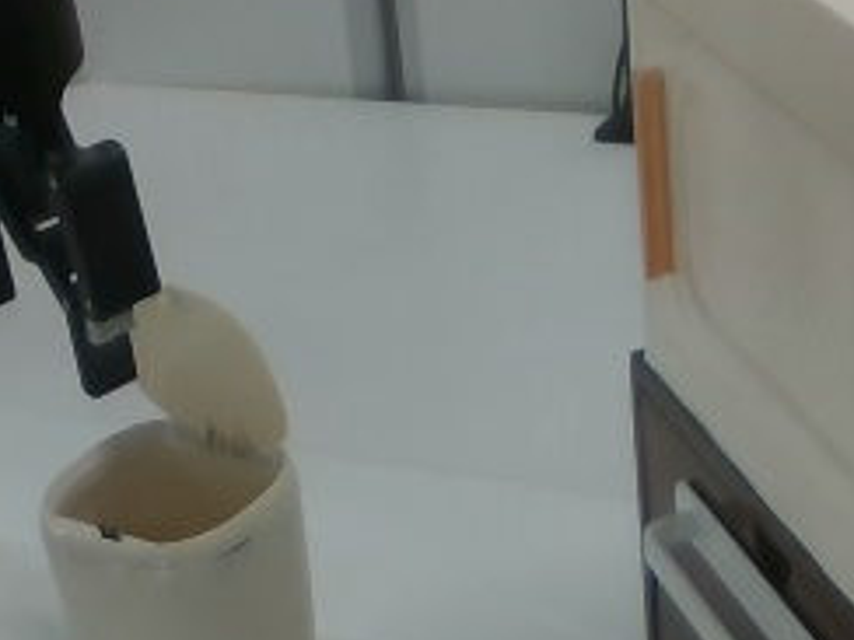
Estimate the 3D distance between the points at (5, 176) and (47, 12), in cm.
6.4
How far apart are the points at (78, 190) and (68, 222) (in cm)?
1.3
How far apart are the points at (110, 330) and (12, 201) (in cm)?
5.9
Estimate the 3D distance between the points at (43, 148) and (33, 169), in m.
0.008
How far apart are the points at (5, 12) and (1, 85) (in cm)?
2.6
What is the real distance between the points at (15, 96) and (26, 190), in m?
0.037
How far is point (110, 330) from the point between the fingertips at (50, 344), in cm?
6.1
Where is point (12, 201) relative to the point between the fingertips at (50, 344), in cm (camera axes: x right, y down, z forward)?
-0.4, -4.4, -7.2
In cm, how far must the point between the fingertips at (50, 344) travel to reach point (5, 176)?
8.9
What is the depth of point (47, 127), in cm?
75.2
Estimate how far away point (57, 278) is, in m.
0.772
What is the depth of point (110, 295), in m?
0.757
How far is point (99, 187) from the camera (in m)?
0.739
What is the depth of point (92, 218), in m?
0.741
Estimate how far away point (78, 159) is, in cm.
73.4
